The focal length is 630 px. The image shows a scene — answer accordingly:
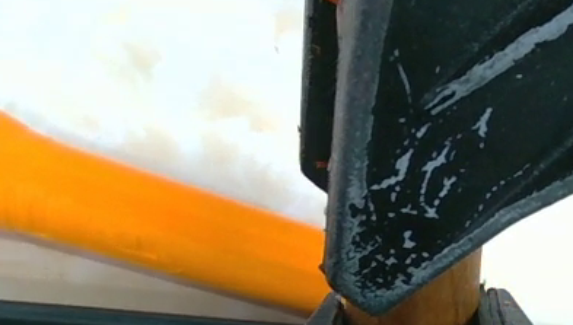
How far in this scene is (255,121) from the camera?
29.9 centimetres

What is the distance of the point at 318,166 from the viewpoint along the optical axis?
127 mm

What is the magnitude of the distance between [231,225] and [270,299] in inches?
1.20

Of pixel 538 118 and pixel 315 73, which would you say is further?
pixel 315 73

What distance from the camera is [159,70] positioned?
0.312 metres

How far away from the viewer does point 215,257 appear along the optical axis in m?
0.232

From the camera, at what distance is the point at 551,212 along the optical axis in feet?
0.917

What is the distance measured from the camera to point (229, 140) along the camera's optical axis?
0.960ft

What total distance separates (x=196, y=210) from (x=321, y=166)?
4.66 inches

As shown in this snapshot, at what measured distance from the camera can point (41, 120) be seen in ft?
0.961

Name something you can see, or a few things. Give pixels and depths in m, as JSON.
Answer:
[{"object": "long orange carrot-shaped toy", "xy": [85, 200], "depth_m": 0.235}]

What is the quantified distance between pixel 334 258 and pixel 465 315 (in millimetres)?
39

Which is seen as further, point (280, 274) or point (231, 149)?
point (231, 149)

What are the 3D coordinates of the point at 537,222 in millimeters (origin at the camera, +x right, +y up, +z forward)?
(116, -27, 276)

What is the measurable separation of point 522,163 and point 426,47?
24 millimetres

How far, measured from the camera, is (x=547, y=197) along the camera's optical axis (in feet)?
0.282

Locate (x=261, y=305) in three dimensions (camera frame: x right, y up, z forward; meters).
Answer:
(-0.009, -0.054, 0.239)

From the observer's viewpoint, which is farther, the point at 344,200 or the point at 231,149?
the point at 231,149
